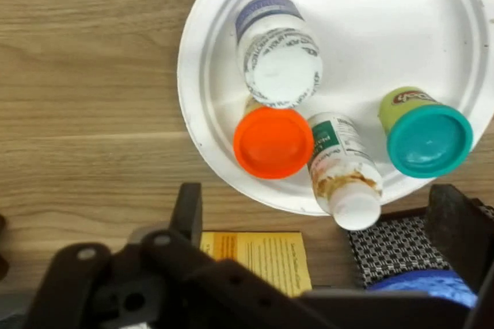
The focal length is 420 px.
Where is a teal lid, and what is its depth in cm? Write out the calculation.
Pixel: (422, 134)
Endpoints: (387, 141), (472, 141)
Apparent size = 472 - 387 = 85 px
Physical size ≈ 5.2 cm
Distance from the camera = focal length × physical size / apparent size = 420 × 5.2 / 85 = 25.7 cm
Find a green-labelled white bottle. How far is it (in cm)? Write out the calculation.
Pixel: (343, 163)
Endpoints: (312, 187), (368, 156)
Apparent size = √((368 - 312)² + (187 - 156)²) = 64 px
Physical size ≈ 3.9 cm
Distance from the camera = focal length × physical size / apparent size = 420 × 3.9 / 64 = 25.6 cm
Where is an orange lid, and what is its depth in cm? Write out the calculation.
Pixel: (273, 142)
Endpoints: (232, 138), (312, 148)
Apparent size = √((312 - 232)² + (148 - 138)²) = 81 px
Physical size ≈ 5.1 cm
Distance from the camera = focal length × physical size / apparent size = 420 × 5.1 / 81 = 26.4 cm
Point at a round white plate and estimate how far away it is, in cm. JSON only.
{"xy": [395, 4], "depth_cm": 27.5}
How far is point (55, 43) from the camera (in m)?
0.293
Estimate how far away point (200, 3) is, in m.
0.262
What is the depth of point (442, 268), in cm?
30.7
